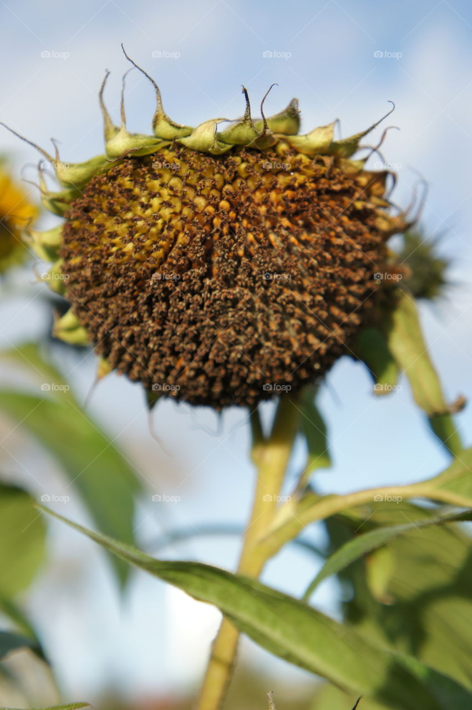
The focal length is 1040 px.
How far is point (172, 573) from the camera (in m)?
0.313
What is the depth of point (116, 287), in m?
0.366
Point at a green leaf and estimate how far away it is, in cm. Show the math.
Location: (419, 370)
Edge pixels: (400, 296), (453, 455)
Size in the image = √((453 − 400)² + (455 − 296)²) = 168 px
True size ≈ 6.7 cm
Depth = focal length × true size / size in the image = 1040 × 6.7 / 168 = 41.5 cm
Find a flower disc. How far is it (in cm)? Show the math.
Location: (222, 270)
Edge pixels: (69, 278), (384, 258)
Size in the image = √((384 − 69)² + (278 − 258)²) = 316 px
True size ≈ 11.2 cm
Depth = focal length × true size / size in the image = 1040 × 11.2 / 316 = 36.9 cm
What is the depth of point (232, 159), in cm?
36.3
